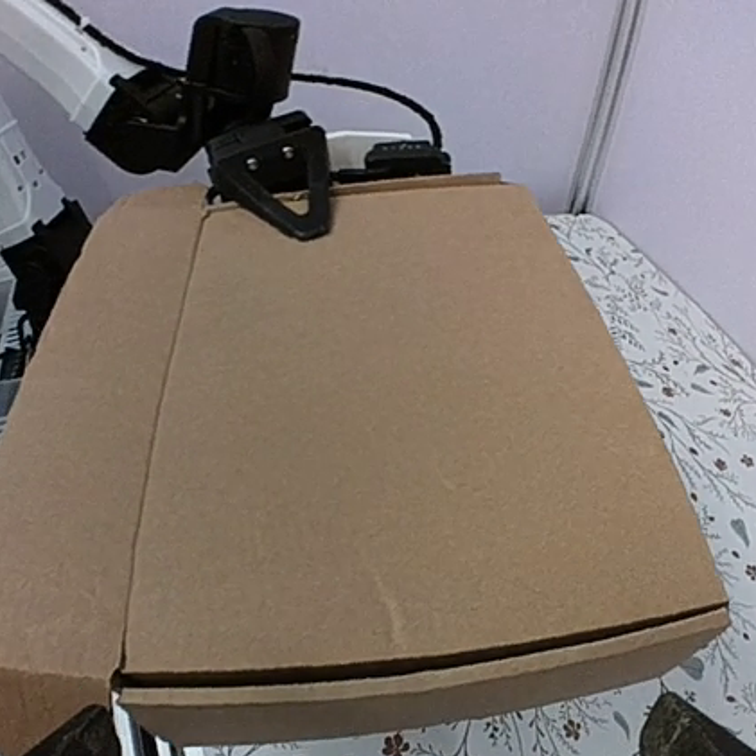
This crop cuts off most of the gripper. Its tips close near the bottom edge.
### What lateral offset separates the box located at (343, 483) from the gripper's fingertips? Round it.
0.01 m left

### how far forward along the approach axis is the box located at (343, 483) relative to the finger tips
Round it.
about 0.11 m

